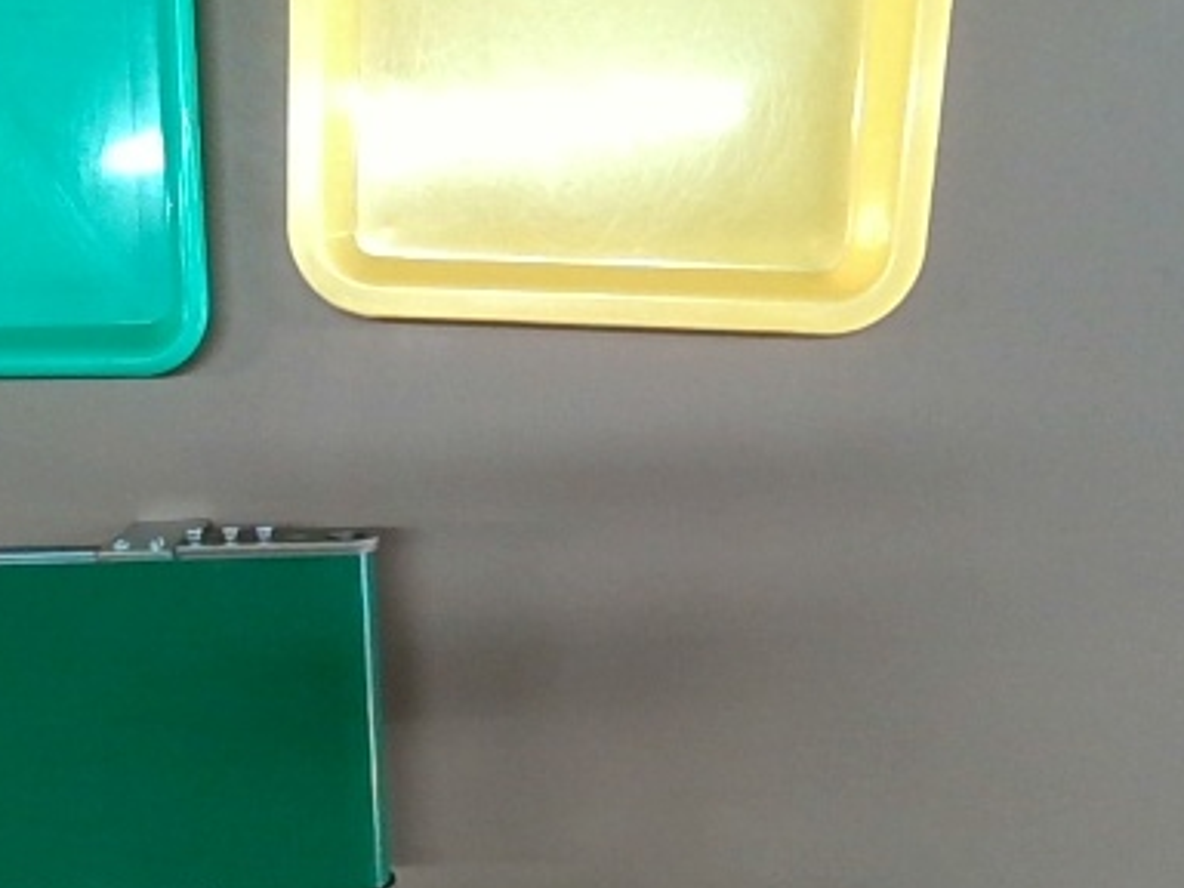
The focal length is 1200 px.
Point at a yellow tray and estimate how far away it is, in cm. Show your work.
Location: (621, 7)
Edge pixels: (291, 47), (945, 47)
Span in pixels = 945 - 291 = 654 px
Actual span ~ 26.5 cm
Distance from the camera = focal length * actual span / span in pixels = 1200 * 26.5 / 654 = 48.6 cm
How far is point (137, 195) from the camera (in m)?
0.53
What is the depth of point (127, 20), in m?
0.51
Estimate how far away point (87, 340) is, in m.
0.53
